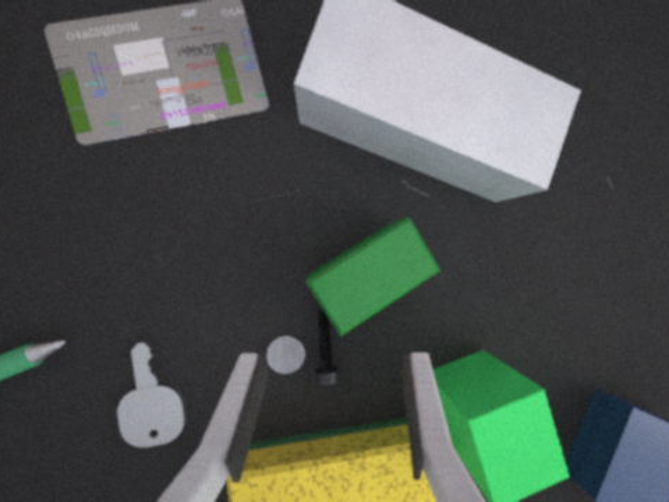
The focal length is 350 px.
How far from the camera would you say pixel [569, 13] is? 7.1 in.
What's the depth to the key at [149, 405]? 6.8 in.
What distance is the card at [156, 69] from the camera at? 6.8 in.
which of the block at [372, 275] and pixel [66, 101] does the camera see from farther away Pixel [66, 101].
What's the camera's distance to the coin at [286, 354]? 6.9 in.
